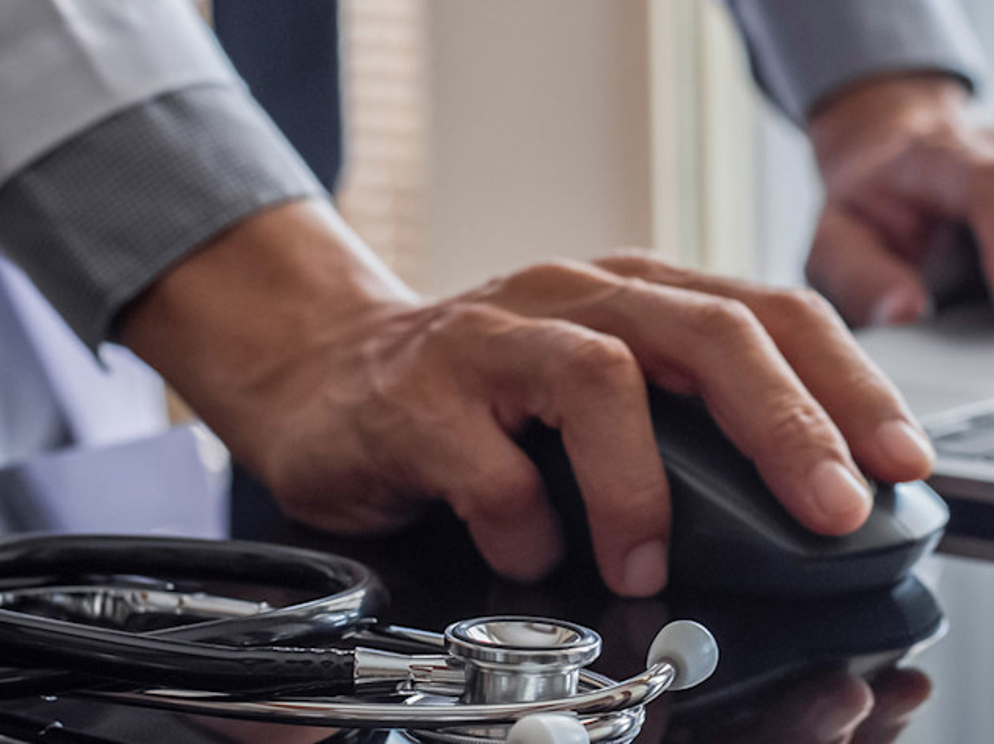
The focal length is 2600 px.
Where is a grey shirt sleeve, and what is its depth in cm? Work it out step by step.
Position in the image: (142, 200)
Opposite edges: (14, 261), (277, 129)
Size in pixels = √((277 − 14)² + (261 − 129)²) = 294 px
Real size ≈ 9.0 cm
Distance = focal length × real size / size in pixels = 2600 × 9.0 / 294 = 79.6 cm
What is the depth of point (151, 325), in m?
0.80
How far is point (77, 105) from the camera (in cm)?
80.0
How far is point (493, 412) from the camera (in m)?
0.69
